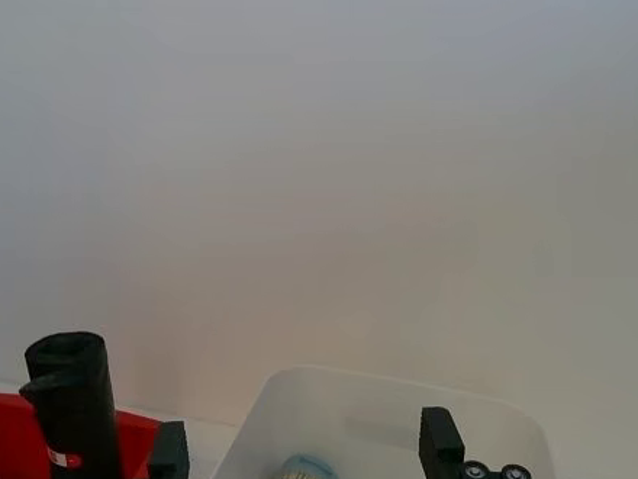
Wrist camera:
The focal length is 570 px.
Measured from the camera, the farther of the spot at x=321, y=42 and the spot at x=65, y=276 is the spot at x=65, y=276.
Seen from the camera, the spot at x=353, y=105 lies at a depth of 16 inches.
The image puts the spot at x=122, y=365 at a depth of 21 inches.
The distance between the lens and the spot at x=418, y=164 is 16 inches.
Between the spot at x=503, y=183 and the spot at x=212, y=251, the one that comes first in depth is the spot at x=503, y=183.
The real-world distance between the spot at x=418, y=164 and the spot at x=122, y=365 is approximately 13 inches.
